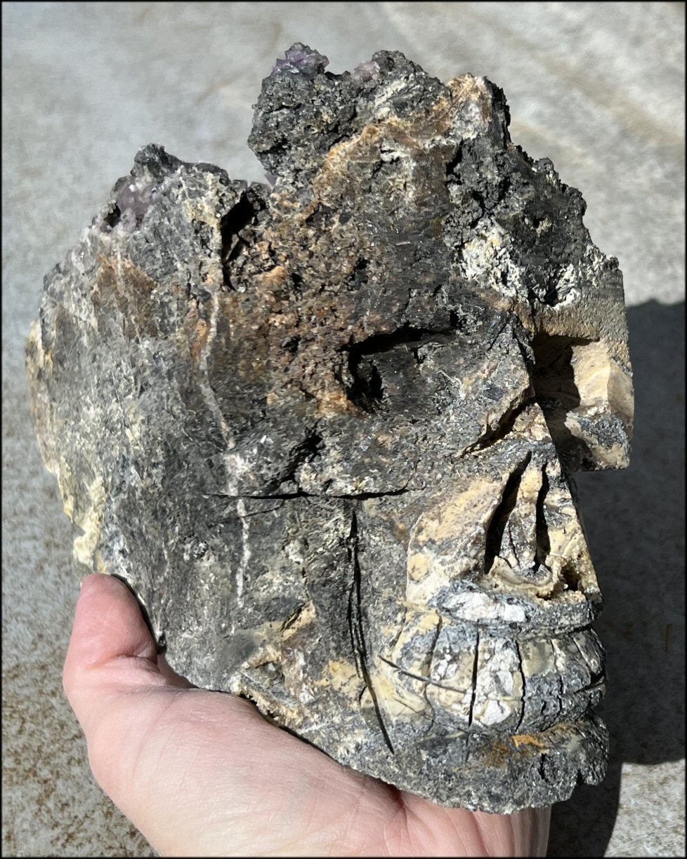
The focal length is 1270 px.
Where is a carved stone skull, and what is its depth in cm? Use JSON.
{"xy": [352, 426], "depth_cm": 30.6}
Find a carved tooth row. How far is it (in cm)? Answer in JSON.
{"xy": [489, 678], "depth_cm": 29.1}
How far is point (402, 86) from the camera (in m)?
0.303
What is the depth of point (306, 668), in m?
0.309
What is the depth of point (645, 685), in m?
0.444
